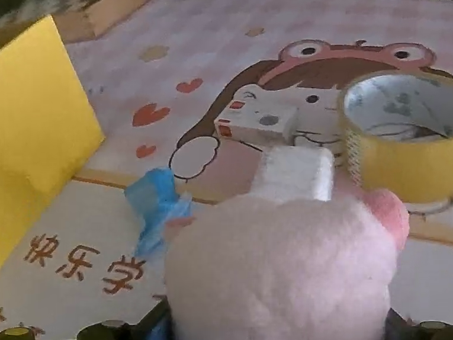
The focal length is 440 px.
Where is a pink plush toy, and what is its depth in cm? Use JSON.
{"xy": [282, 309], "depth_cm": 10.2}
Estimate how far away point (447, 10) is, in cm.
42.7
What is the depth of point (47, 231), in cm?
28.4
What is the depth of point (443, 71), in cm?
34.3
